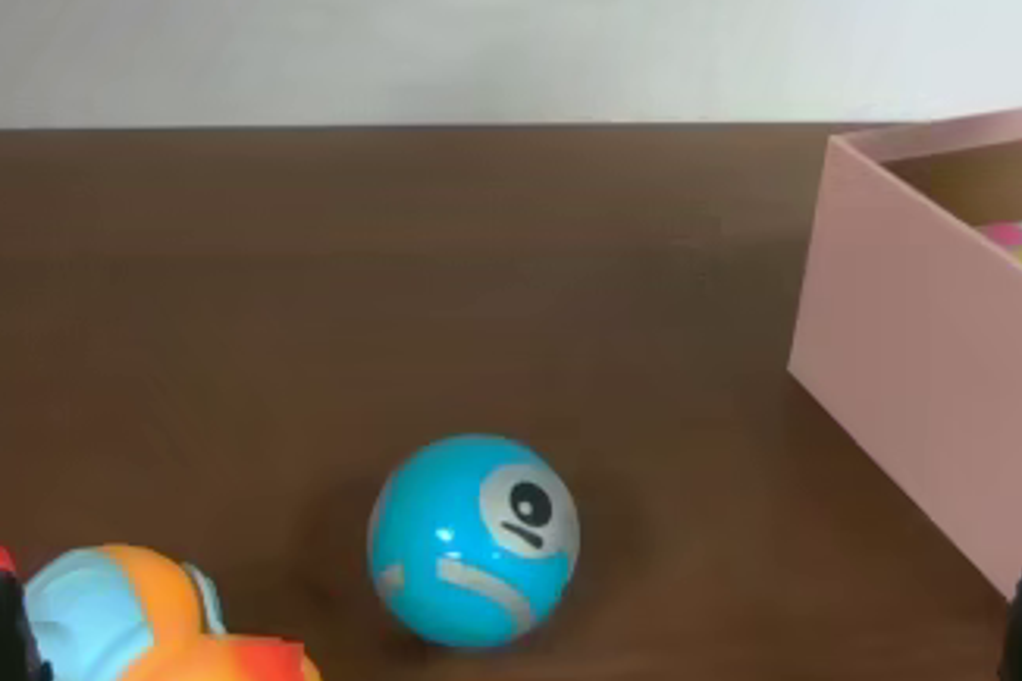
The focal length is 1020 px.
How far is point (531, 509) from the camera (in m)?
0.267
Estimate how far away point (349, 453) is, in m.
0.363
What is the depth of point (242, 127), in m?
0.615
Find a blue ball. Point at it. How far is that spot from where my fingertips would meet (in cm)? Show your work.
Where the fingertips would meet: pixel (522, 620), depth ≈ 9.5 cm
Blue ball: pixel (478, 519), depth ≈ 26.1 cm
Forward = object depth - fingertip depth = 26.1 - 9.5 = 16.6 cm
Right of the fingertips ≈ -1.3 cm
Down from the fingertips ≈ 3.3 cm
Straight-line distance = √(forward² + right² + down²) = √(16.6² + (-1.3)² + 3.3²) = 17.0 cm
